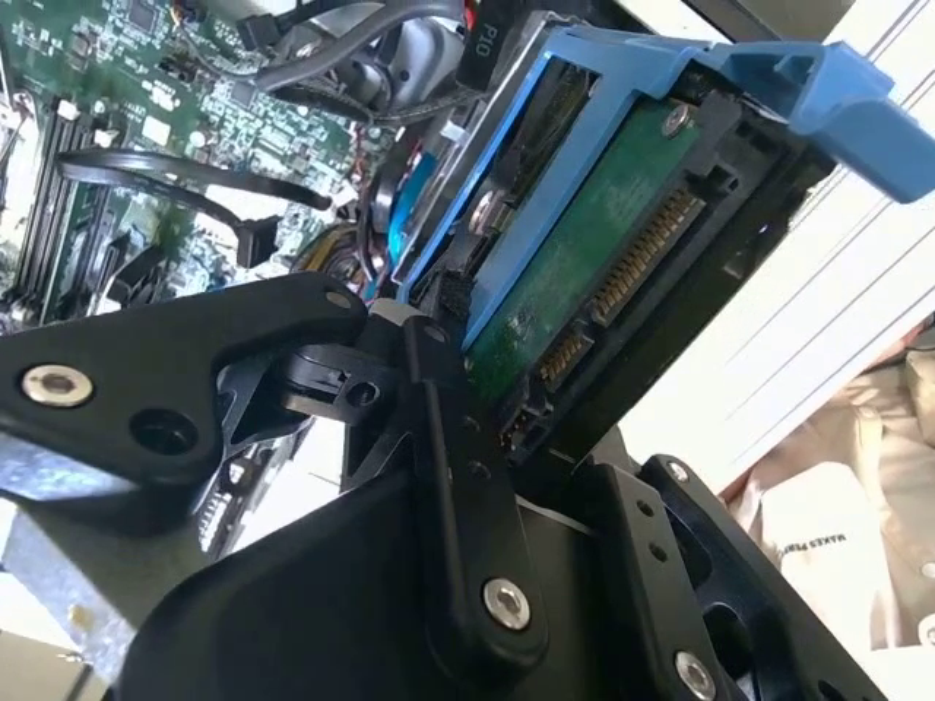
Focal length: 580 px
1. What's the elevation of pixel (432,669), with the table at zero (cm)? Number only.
31.9
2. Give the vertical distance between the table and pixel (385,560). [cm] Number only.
30.6
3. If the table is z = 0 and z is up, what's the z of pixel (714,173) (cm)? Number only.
26.9
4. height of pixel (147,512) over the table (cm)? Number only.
30.7
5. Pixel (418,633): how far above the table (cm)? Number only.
31.5
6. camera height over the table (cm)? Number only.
35.1
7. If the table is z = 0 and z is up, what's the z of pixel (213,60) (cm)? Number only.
0.0
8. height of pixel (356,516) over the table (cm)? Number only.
30.0
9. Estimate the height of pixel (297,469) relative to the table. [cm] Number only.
15.1
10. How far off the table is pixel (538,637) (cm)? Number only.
31.6
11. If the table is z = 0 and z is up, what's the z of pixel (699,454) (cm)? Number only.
0.0
